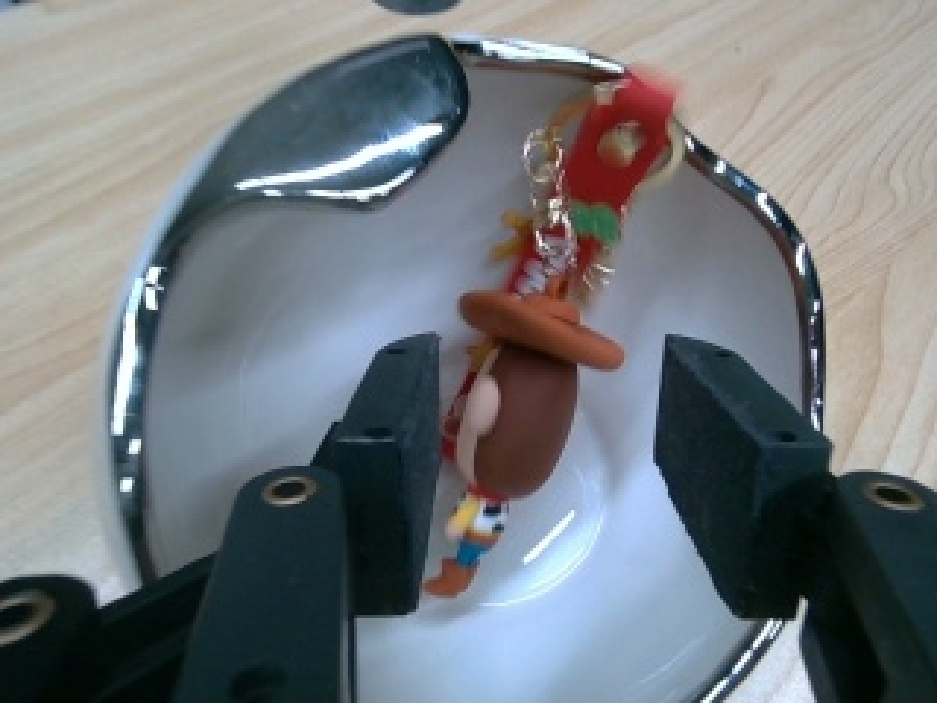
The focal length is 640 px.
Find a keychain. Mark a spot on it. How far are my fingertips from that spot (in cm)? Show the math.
Where the fingertips would meet: at (543, 394), depth ≈ 11.4 cm
Keychain: at (508, 417), depth ≈ 11.9 cm
Forward = object depth - fingertip depth = 11.9 - 11.4 = 0.5 cm
Right of the fingertips ≈ -0.6 cm
Down from the fingertips ≈ 0.5 cm
Straight-line distance = √(forward² + right² + down²) = √(0.5² + (-0.6)² + 0.5²) = 0.9 cm
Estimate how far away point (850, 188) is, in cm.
26.0
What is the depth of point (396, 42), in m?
0.100
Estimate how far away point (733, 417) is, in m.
0.078
